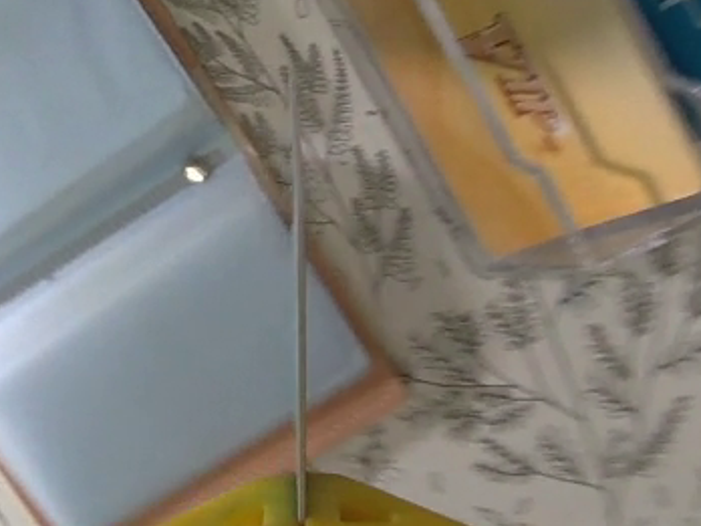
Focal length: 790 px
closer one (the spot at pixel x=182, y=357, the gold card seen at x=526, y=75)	The gold card seen at x=526, y=75.
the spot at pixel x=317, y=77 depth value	199 mm.
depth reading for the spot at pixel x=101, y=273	195 mm.
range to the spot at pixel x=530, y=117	175 mm.
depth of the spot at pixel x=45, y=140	188 mm.
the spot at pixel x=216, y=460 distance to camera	206 mm.
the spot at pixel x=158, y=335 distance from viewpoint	199 mm.
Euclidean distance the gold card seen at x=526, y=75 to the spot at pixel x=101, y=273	112 mm.
